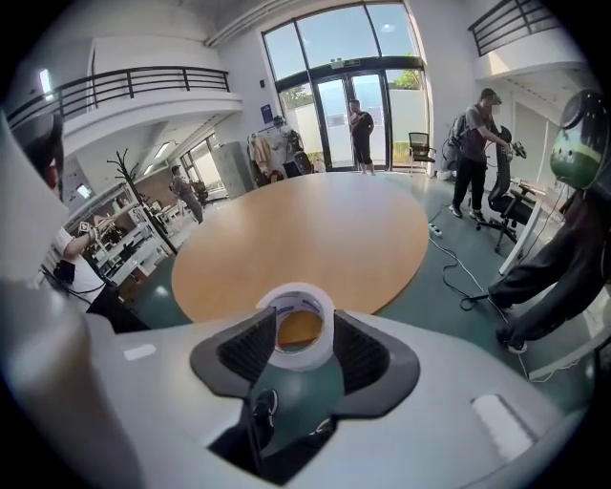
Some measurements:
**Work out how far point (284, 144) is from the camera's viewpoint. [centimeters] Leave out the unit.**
235

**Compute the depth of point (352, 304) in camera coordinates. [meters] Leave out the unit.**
0.22

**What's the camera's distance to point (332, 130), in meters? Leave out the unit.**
3.10

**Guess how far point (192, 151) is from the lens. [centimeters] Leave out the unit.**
459

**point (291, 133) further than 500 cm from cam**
No

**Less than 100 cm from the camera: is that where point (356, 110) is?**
No

